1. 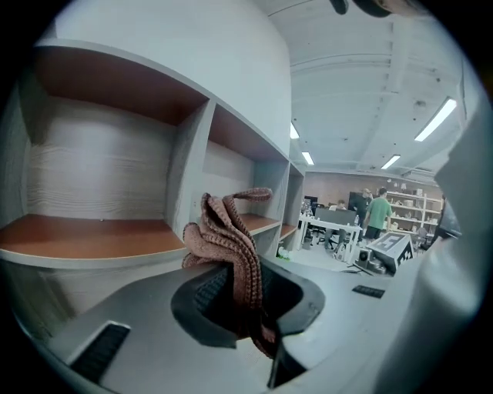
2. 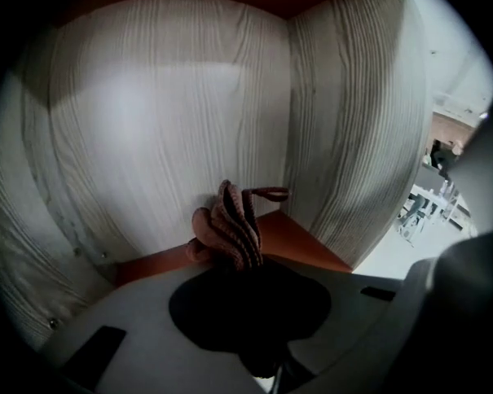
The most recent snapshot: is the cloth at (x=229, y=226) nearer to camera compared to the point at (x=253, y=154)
Yes

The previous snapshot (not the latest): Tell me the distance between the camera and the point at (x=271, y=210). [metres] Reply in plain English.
Approximately 0.404 m.

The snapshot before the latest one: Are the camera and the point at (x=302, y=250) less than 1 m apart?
No

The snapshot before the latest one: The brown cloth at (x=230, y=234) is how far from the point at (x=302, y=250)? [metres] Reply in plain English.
Around 2.993 m.

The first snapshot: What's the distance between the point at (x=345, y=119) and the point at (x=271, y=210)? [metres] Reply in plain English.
Best guess: 2.855 m.

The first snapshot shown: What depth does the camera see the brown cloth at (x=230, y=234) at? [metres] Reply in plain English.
Looks like 0.088 m.

